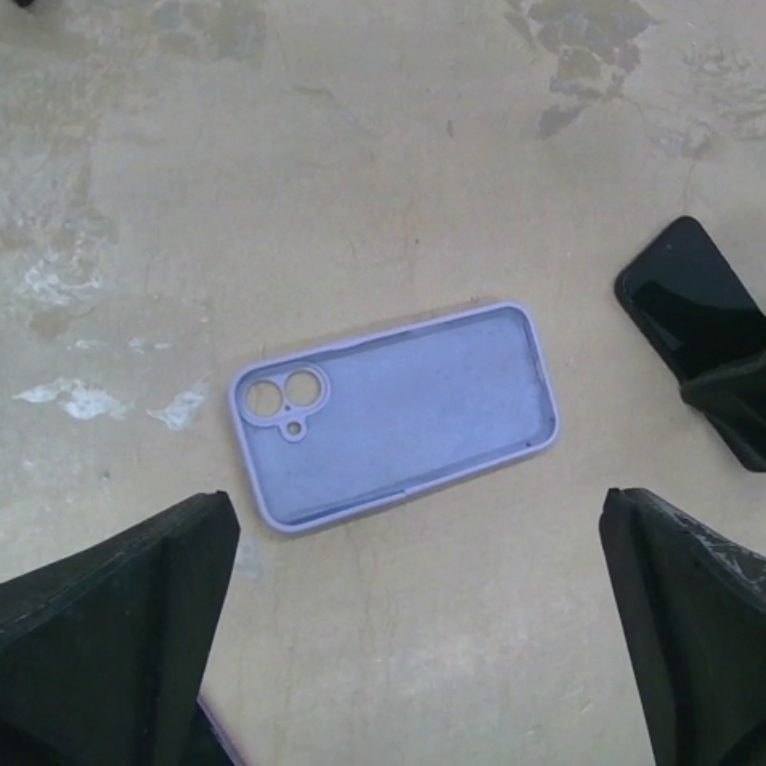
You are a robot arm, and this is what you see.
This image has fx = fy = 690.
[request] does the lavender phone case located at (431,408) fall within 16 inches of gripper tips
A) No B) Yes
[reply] B) Yes
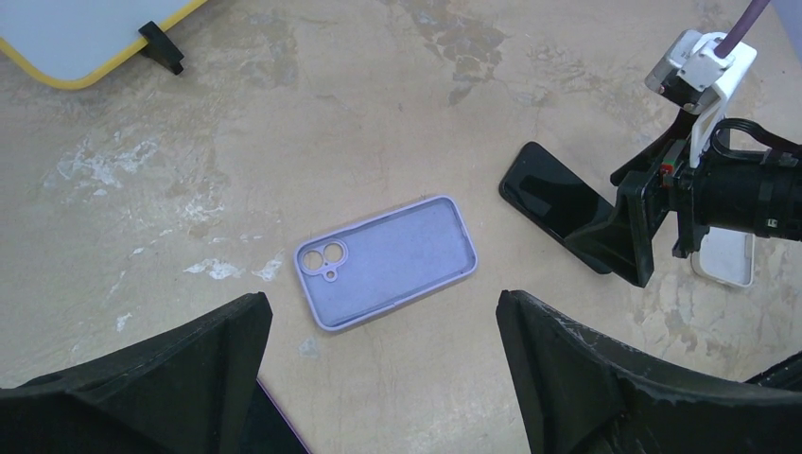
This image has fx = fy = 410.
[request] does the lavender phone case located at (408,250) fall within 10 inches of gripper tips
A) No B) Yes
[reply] B) Yes
